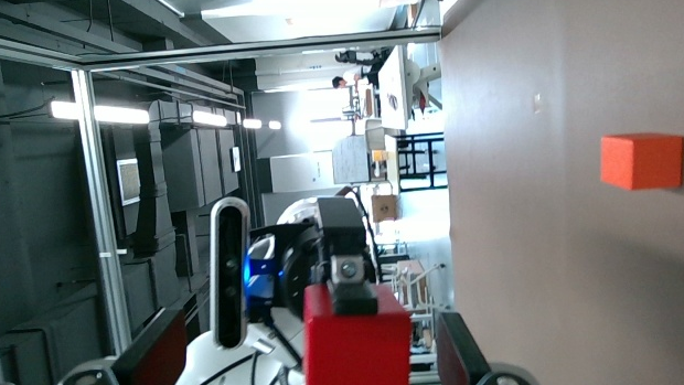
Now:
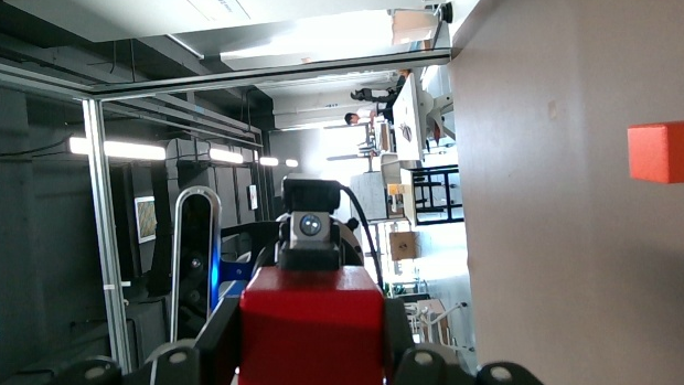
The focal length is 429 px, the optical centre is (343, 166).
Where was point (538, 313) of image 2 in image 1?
[514, 284]
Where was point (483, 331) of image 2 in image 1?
[462, 295]
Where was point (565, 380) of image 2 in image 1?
[534, 342]
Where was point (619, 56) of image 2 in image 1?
[599, 65]
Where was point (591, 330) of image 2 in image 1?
[560, 301]
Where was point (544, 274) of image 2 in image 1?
[521, 249]
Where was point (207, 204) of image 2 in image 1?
[238, 213]
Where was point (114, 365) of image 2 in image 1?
on the gripper
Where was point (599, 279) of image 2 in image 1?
[569, 259]
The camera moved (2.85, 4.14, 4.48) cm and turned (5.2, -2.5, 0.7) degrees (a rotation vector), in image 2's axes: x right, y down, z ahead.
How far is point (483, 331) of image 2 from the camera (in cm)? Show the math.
Match in image 1: (462, 295)
Lens distortion: small
Corrected for the turn = (462, 295) rotated by (-5.2, 2.5, -0.7) degrees = (489, 339)
Parallax in y = 339 − 331 = 8 px, too small to triangulate
Depth by eye ≈ 122.9 cm
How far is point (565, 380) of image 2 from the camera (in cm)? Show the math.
Match in image 1: (534, 342)
Lens distortion: small
Corrected for the turn = (534, 342) rotated by (-5.2, 2.5, -0.7) degrees = (568, 391)
Parallax in y = 391 − 380 = 11 px
Pixels from centre = 391 − 166 = 225 px
Depth = (focal length × move down − pixels from centre × move ahead) / parallax = (429 × 4.14 − 225 × 4.48) / 11 = (1776.06 − 1008) / 11 = 768.06 / 11 = 69.8 cm
